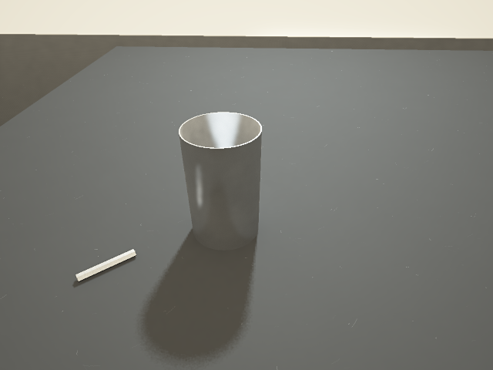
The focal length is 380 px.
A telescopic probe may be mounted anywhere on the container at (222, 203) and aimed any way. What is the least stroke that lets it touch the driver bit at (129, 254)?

approximately 2.6 inches

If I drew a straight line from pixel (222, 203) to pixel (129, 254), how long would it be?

approximately 4.6 inches

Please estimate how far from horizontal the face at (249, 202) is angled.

approximately 89°

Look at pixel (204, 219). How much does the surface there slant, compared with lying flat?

approximately 89°

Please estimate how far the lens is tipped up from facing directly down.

approximately 56°

